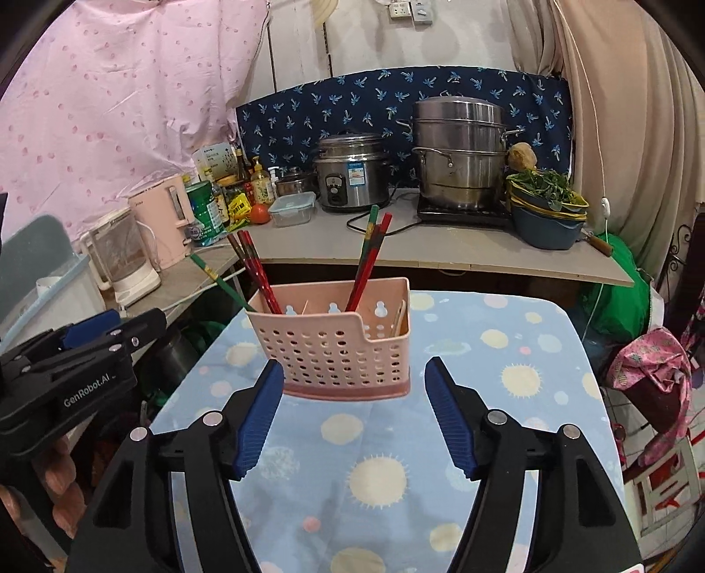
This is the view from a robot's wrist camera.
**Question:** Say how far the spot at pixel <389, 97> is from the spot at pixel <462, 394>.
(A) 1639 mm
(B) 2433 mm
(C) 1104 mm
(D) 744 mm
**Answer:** (C) 1104 mm

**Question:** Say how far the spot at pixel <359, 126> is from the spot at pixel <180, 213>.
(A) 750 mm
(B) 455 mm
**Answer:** (A) 750 mm

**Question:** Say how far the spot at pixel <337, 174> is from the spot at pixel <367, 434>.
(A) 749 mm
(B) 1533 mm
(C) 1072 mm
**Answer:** (A) 749 mm

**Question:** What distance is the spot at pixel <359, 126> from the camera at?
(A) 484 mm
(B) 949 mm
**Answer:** (B) 949 mm

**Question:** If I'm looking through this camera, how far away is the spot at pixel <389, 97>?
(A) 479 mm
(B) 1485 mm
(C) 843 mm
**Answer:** (C) 843 mm

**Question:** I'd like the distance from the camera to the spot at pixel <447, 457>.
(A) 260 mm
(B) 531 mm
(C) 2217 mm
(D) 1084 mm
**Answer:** (A) 260 mm

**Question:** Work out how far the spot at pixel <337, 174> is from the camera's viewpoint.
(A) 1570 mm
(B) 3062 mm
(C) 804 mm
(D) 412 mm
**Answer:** (C) 804 mm

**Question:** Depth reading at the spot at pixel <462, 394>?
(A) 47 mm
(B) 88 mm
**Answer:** (B) 88 mm

